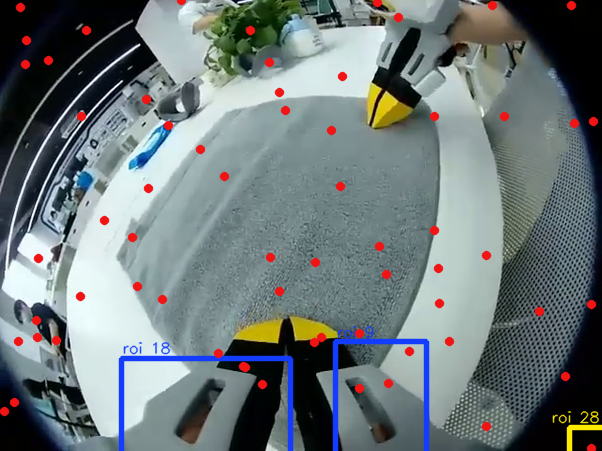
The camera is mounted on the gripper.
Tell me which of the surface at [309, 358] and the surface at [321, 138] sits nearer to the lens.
the surface at [309, 358]
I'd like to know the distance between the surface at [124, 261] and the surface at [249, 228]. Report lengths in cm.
25.0 cm
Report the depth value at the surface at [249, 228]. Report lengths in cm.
16.7 cm
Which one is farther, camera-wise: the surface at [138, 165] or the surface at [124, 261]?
the surface at [138, 165]
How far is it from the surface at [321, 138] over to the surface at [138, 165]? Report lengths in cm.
53.8 cm
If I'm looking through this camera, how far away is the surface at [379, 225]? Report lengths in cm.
13.0 cm
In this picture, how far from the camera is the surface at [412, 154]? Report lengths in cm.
14.8 cm
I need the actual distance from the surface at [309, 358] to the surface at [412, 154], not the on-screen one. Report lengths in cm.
17.7 cm
